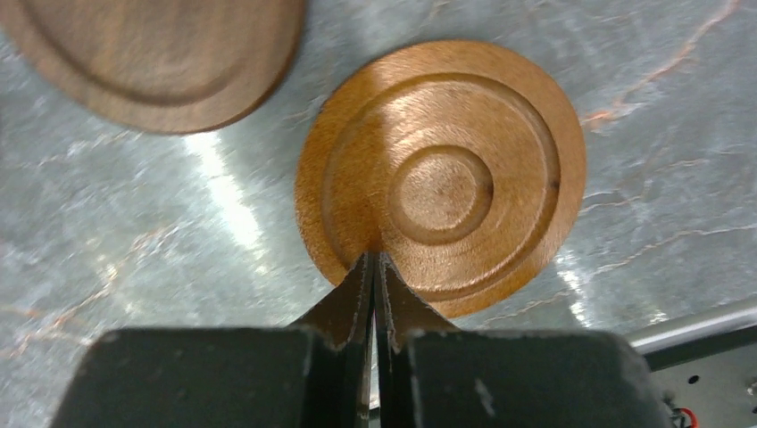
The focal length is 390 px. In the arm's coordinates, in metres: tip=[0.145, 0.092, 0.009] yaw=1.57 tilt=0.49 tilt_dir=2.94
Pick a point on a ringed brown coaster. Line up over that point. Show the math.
Ringed brown coaster: at (443, 168)
Spot straight below the gripper: (371, 249)
Error right in the picture ≈ 0.027 m
Error up in the picture ≈ 0.034 m
Picture right, in the arm's axes = (cos(yaw), sin(yaw)) = (cos(1.57), sin(1.57)) = (0.001, 1.000)
Picture up, in the arm's axes = (-sin(yaw), cos(yaw)) = (-1.000, 0.001)
Move = error right × picture right + error up × picture up = 0.027 × (0.001, 1.000) + 0.034 × (-1.000, 0.001) = (-0.034, 0.027) m
Goal = tip + move = (0.145, 0.092) + (-0.034, 0.027) = (0.111, 0.119) m
Length of the move = √((-0.034)² + 0.027²) = 0.043 m
Lined up before moving (within 0.02 m)? 0.043 ≥ 0.02, so no
